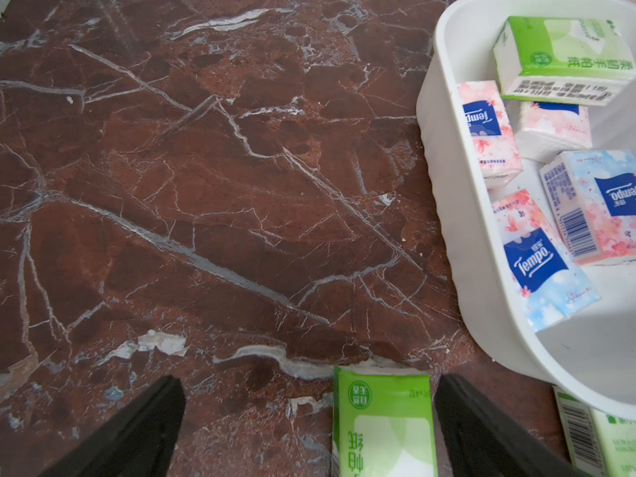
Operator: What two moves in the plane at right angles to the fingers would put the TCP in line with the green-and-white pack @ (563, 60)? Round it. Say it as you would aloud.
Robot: Seventeen centimetres right, eleven centimetres up.
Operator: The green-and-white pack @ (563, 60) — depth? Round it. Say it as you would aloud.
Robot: Eighteen centimetres.
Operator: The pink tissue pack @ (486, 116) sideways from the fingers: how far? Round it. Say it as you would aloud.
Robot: Thirteen centimetres right.
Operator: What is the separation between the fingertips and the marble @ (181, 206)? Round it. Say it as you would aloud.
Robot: Sixteen centimetres.
